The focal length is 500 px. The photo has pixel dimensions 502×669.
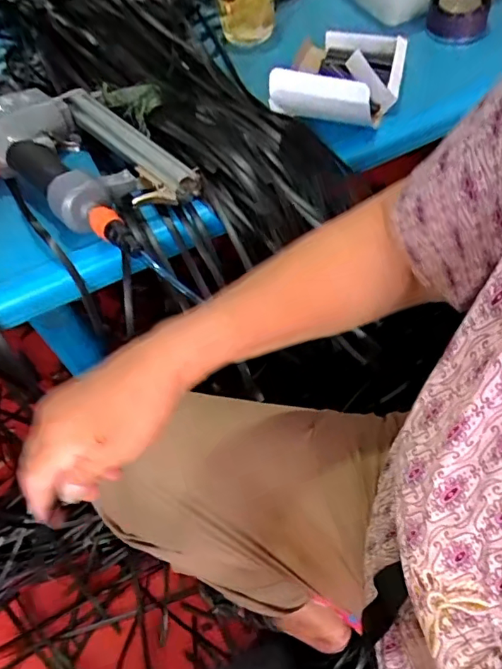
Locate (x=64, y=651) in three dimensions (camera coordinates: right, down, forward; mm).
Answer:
(-297, 504, 738)

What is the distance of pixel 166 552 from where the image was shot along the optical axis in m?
0.50

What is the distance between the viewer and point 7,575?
0.82 metres

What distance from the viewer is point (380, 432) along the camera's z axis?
488 mm

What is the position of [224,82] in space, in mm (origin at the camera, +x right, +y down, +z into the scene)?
(-29, -304, 698)

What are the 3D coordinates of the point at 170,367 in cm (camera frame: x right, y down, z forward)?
(-5.2, 2.5, 33.7)

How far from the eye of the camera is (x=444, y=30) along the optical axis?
735mm

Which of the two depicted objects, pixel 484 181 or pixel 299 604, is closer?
pixel 484 181

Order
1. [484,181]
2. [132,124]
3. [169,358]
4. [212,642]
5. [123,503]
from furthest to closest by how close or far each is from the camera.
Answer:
[212,642] > [132,124] > [123,503] > [169,358] > [484,181]

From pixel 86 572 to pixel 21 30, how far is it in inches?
32.17

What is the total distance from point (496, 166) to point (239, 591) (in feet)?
1.66

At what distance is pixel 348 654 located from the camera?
0.64 meters

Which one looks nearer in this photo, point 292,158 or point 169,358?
point 169,358

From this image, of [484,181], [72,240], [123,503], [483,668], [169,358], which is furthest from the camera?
[72,240]

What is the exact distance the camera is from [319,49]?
72.4 centimetres

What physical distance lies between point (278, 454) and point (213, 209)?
0.28 m

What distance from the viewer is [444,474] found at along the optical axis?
24.0cm

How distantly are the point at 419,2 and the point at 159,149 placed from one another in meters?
0.45

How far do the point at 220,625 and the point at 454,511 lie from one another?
0.64 m

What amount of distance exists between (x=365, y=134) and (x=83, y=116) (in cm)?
32.6

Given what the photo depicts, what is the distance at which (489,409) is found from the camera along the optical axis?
0.728ft

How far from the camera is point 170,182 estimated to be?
1.844ft

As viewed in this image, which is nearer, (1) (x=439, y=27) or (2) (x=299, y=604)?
(2) (x=299, y=604)
